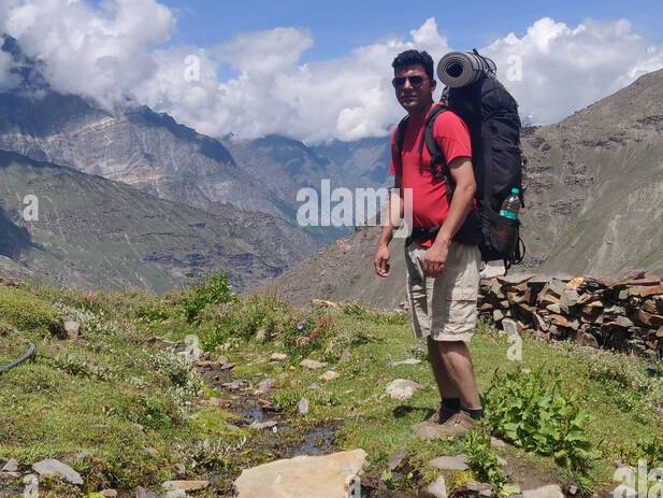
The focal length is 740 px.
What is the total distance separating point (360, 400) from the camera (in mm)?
11173

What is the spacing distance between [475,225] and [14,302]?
32.0 ft

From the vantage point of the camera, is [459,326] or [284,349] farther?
[284,349]

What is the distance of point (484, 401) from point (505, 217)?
2.47 metres

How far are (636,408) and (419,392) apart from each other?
9.80 ft

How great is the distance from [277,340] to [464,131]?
9.59m

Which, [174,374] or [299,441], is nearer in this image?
[299,441]

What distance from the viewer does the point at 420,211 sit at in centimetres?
781

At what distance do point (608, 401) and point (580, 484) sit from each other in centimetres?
340

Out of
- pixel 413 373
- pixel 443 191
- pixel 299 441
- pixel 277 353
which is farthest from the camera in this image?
pixel 277 353

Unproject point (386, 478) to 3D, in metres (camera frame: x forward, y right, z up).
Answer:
(7.45, 0.56, -2.32)

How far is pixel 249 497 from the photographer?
6.87 metres

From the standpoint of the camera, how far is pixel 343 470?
284 inches

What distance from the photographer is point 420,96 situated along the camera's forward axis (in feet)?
26.1

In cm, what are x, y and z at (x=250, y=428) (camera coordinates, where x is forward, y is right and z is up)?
(1010, -109, -245)

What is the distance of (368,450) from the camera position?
27.6 feet

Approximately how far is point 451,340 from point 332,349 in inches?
263

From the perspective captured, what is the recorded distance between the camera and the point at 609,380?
434 inches

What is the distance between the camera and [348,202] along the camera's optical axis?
69.2ft

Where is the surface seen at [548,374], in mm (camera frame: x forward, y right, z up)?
(10978, 3266, -1885)

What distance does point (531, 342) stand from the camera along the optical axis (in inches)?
594

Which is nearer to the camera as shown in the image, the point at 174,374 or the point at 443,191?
the point at 443,191

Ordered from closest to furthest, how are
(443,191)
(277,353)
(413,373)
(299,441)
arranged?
1. (443,191)
2. (299,441)
3. (413,373)
4. (277,353)
